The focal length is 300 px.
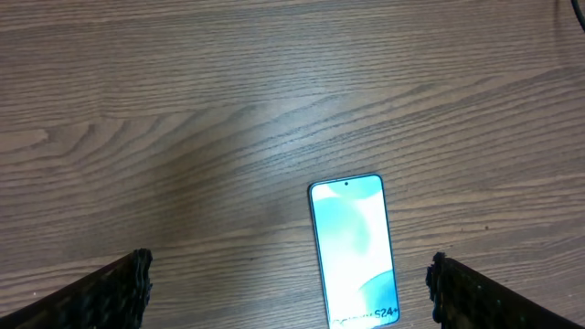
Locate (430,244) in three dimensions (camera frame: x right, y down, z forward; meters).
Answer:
(0.147, 0.085, 0.318)

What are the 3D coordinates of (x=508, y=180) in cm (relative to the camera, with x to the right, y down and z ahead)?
(24.0, 1.7, 32.8)

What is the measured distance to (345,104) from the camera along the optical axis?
299mm

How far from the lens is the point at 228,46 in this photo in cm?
28.1

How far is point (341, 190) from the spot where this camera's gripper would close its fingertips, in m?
0.204

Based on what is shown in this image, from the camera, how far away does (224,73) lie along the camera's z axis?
28.2cm

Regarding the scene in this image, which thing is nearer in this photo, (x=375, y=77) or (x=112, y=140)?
(x=112, y=140)

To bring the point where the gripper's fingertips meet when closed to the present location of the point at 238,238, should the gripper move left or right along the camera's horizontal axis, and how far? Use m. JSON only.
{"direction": "left", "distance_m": 0.053}

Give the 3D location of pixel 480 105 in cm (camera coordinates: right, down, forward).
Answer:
(20.3, -6.5, 31.9)

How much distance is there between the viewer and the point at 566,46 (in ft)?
1.085

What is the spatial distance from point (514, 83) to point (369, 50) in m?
0.170

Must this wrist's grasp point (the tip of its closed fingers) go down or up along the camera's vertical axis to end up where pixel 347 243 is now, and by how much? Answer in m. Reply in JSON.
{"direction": "down", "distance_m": 0.044}

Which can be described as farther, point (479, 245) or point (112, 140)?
point (479, 245)

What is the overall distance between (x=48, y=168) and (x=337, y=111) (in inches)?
10.73

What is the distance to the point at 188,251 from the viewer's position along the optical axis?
284mm

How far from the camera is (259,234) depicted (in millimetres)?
292

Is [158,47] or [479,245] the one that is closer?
[158,47]

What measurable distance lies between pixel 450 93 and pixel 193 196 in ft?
0.933

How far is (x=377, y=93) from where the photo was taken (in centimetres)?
30.3

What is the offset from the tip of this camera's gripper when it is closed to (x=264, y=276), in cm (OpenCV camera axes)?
(-2.7, 7.6, 19.9)

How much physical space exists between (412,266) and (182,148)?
265 mm

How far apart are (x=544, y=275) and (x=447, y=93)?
0.240 m

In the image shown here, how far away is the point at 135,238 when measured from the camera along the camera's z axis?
0.277m

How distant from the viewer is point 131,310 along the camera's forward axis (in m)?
0.086

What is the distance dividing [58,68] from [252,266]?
25.3cm
